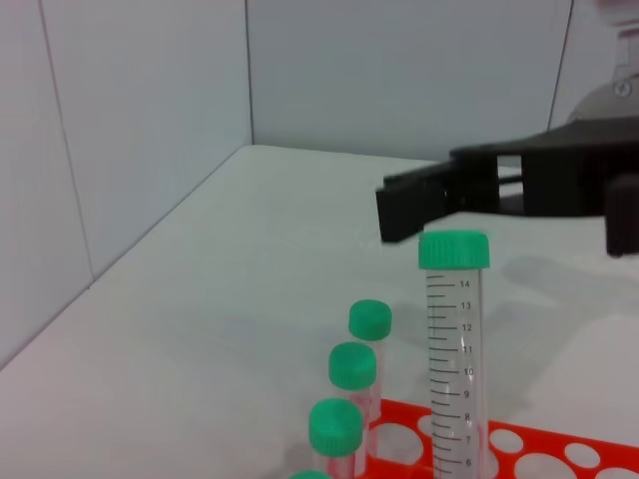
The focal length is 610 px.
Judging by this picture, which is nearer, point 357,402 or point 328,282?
point 357,402

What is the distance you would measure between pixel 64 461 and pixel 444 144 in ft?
1.925

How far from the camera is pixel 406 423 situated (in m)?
0.323

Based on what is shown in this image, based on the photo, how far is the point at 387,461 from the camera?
0.986 ft

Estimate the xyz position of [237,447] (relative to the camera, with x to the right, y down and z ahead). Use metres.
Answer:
(-0.046, 0.127, 0.376)

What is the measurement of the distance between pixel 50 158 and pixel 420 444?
32.9cm

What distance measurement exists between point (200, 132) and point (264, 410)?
38.1 centimetres

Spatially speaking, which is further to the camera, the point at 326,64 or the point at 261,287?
the point at 326,64

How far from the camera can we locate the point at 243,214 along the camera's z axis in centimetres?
65.1

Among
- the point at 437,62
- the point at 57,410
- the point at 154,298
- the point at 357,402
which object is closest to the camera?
the point at 357,402

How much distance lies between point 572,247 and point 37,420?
0.489 meters

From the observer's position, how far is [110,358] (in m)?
0.445

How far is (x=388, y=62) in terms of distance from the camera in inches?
29.54

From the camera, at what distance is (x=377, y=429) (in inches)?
12.64

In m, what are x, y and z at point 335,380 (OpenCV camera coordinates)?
(0.010, 0.060, 0.263)

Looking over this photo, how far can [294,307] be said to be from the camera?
1.652ft

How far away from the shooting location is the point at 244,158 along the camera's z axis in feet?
2.596

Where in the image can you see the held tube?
(455, 349)
